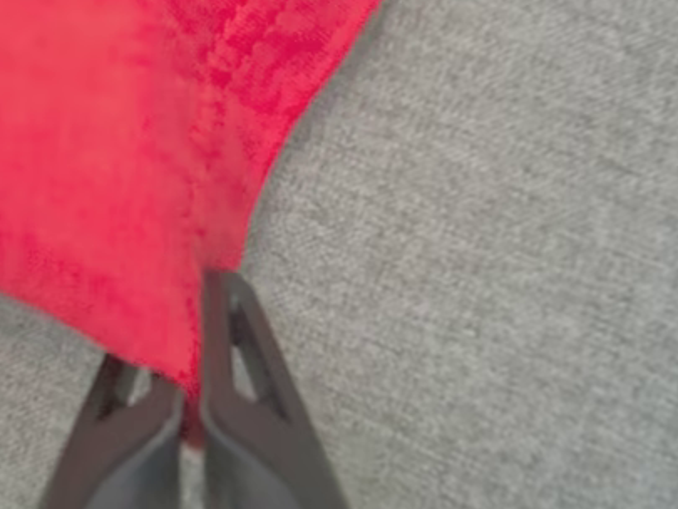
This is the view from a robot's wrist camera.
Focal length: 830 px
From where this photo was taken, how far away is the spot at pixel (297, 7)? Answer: about 0.121 m
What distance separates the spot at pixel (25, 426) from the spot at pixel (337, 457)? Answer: about 0.047 m
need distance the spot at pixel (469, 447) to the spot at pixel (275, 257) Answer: about 0.037 m
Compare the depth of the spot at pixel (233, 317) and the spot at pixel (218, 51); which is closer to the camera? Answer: the spot at pixel (233, 317)
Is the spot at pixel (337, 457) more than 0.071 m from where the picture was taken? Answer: yes
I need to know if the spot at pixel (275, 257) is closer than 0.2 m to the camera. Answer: yes
